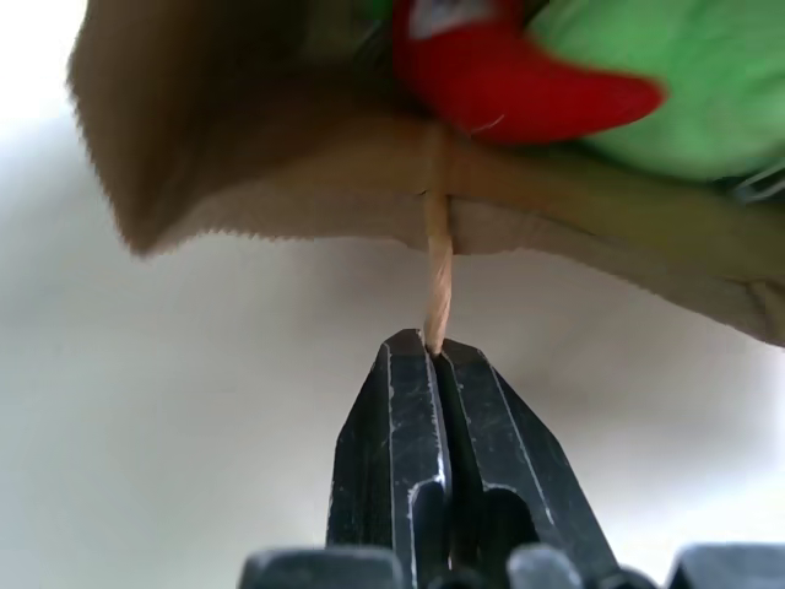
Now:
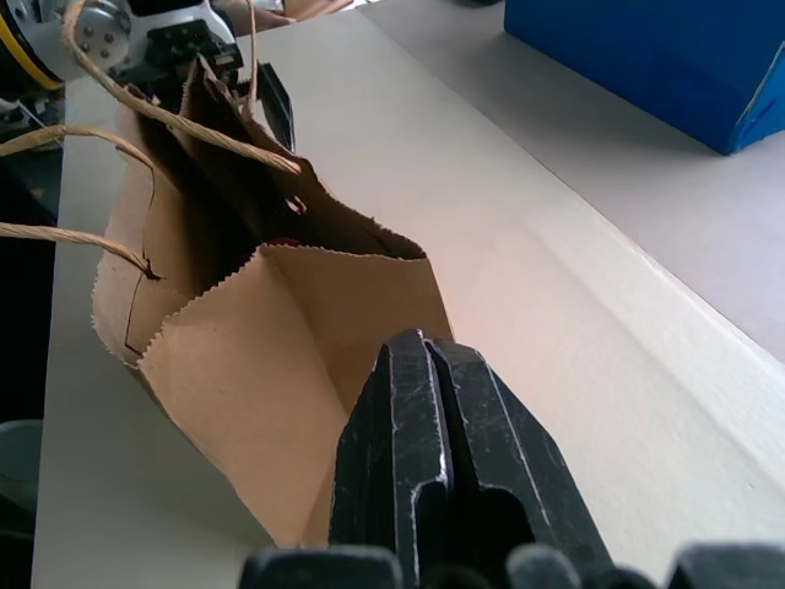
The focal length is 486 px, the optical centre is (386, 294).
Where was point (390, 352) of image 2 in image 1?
on the gripper
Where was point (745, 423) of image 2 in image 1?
out of view
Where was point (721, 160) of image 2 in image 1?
out of view
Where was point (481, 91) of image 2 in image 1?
out of view
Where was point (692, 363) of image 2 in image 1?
out of view
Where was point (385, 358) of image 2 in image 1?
on the gripper
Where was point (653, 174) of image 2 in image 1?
out of view
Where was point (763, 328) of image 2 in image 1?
out of view
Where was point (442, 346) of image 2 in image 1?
on the gripper
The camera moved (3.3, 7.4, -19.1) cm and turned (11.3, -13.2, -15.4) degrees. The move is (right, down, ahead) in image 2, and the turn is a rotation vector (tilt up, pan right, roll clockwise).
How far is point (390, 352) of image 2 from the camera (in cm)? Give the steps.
Same point in image 1: it moves with the camera, so can't triangulate
Estimated depth ~ 7.7 cm
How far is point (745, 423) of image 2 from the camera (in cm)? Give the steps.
Same point in image 1: out of view, so can't triangulate
Estimated depth ~ 21.8 cm
